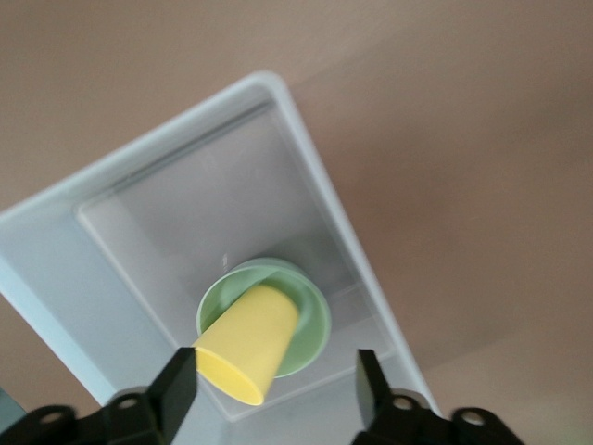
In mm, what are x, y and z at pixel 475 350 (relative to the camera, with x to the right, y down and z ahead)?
(199, 140, 402)

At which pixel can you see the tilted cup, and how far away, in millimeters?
(246, 344), 264 millimeters

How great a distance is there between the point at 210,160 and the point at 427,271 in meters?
0.240

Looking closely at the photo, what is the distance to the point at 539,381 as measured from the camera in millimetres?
418

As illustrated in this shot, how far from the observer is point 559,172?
1.091 ft

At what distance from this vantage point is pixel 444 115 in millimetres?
314

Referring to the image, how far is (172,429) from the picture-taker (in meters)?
0.129

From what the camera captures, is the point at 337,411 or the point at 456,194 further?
the point at 337,411

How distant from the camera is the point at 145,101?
1.013 feet

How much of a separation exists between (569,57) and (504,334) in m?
0.278

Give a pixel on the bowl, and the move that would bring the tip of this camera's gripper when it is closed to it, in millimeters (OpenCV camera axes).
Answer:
[310, 320], offset (22, 29, 186)

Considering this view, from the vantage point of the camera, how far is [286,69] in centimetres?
30.1

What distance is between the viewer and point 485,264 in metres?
0.365

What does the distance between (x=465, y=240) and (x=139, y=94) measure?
0.332 meters

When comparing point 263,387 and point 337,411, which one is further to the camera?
point 337,411

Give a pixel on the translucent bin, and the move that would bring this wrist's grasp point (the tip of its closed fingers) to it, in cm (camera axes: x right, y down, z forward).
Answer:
(315, 198), offset (2.5, -8.8, 17.4)

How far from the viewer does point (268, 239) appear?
352 millimetres

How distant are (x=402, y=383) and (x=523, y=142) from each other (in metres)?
0.263

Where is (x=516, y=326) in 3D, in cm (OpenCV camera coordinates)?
(23.9, 11.0, 39.1)
